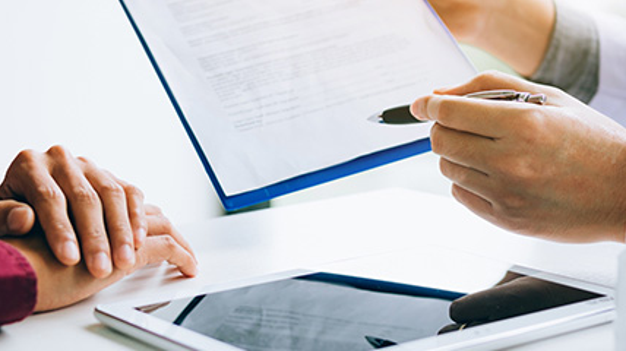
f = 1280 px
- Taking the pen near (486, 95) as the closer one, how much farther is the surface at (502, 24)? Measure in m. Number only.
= 0.4
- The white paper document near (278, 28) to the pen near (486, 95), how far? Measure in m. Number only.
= 0.2
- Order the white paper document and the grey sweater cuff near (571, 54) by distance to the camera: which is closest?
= white paper document
